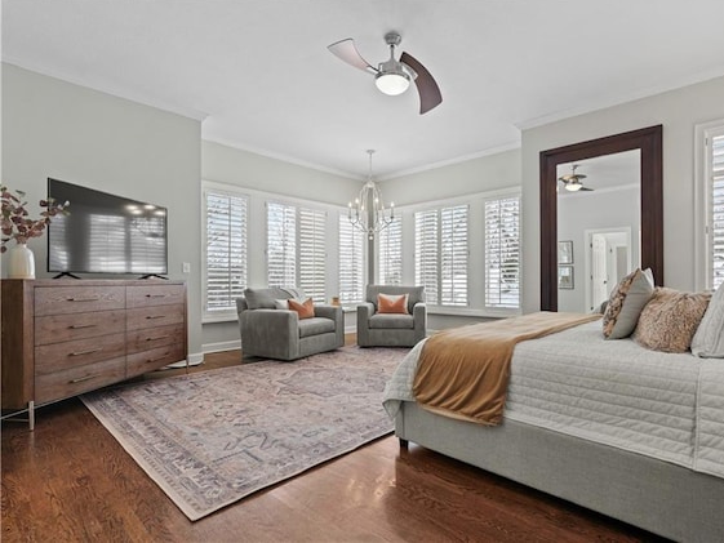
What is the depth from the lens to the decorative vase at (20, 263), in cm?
281.6
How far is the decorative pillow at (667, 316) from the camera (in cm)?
185.6
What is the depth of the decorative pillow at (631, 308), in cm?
213.9
